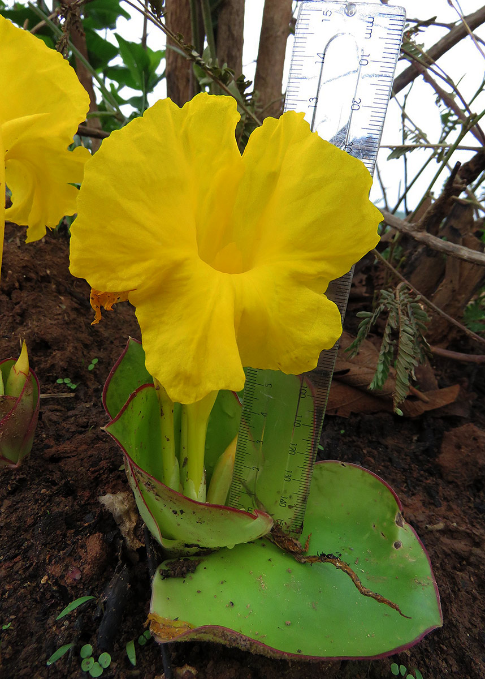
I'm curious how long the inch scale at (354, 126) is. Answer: 17 cm
